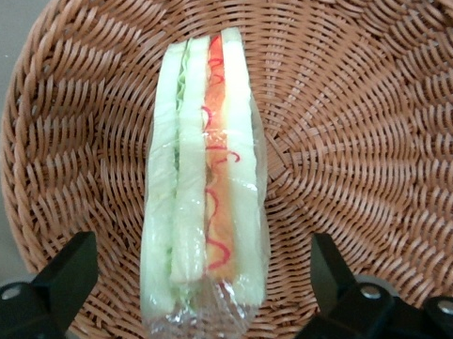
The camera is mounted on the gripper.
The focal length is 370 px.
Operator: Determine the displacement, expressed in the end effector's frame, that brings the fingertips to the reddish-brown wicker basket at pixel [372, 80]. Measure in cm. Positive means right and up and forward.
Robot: (10.3, 6.7, 8.4)
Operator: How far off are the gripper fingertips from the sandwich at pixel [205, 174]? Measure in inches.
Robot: 1.2
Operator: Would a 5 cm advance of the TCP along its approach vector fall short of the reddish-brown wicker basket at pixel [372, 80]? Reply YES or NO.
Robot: YES
